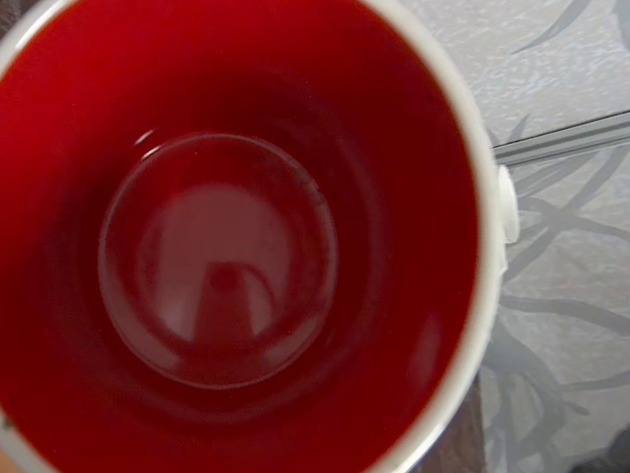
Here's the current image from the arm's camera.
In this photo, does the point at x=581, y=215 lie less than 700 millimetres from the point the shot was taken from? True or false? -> False
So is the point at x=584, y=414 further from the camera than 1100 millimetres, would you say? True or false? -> False
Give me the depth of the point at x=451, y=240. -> Approx. 80 millimetres
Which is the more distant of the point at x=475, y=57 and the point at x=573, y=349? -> The point at x=573, y=349
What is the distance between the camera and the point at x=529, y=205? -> Approx. 887 millimetres
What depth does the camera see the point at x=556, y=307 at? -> Approx. 830 millimetres
